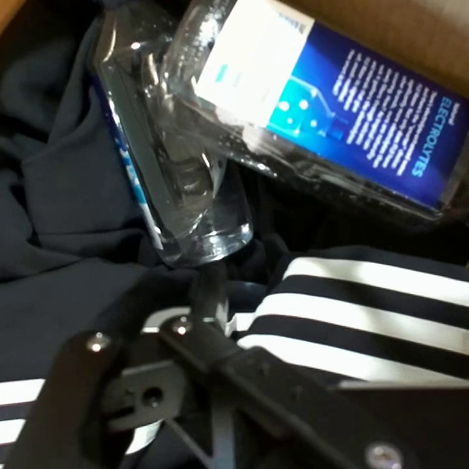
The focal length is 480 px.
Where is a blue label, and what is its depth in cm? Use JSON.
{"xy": [371, 116], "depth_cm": 18.5}
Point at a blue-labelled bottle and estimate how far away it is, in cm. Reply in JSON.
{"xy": [345, 126], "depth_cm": 18.4}
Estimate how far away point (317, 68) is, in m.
0.183
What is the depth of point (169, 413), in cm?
11.6
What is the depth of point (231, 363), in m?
0.095
